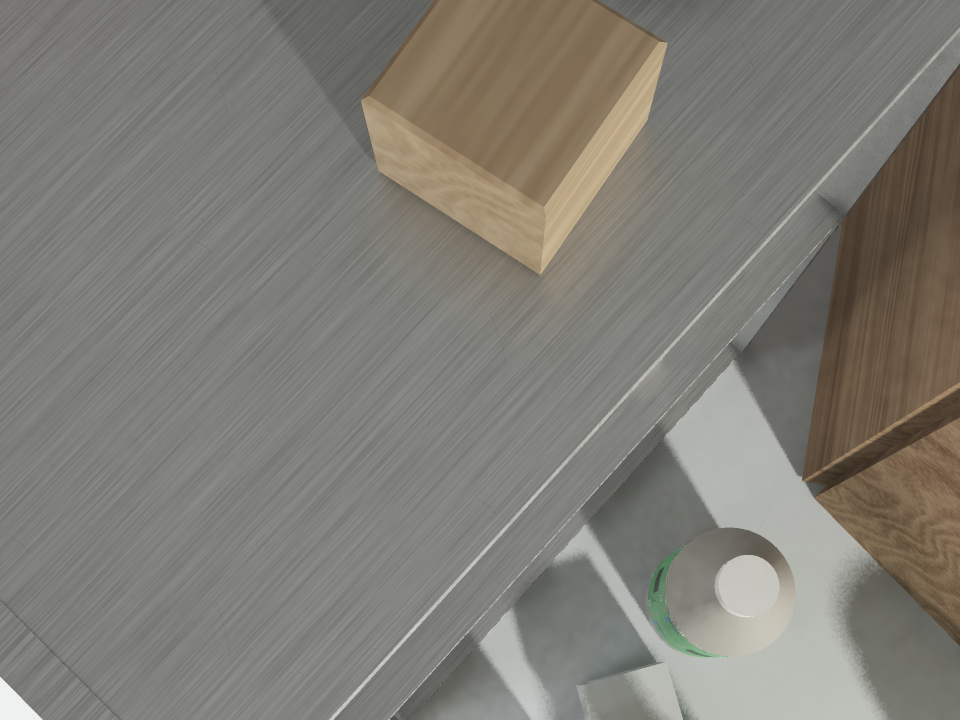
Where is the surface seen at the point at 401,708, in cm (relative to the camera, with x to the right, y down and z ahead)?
(-4.7, 20.9, 86.1)

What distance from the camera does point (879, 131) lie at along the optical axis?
0.548m

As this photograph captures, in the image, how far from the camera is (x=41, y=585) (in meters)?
0.325

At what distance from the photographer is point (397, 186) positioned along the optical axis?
0.343 meters

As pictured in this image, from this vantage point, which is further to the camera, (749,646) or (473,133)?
(749,646)

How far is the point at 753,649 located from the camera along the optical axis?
2.466ft

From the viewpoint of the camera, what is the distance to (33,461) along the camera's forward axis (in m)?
0.331

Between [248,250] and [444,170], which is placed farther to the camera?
[248,250]

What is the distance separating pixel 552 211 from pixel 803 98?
8.6cm

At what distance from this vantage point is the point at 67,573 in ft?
1.067

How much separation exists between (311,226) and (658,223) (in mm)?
82

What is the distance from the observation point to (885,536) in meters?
0.830

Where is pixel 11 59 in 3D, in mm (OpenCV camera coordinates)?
(-115, -74, 352)

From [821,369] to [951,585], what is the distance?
16.5cm

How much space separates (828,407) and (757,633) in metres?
0.172

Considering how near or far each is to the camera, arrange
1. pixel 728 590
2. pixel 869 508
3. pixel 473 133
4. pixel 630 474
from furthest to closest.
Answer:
pixel 630 474
pixel 869 508
pixel 728 590
pixel 473 133

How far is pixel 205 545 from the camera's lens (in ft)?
1.070
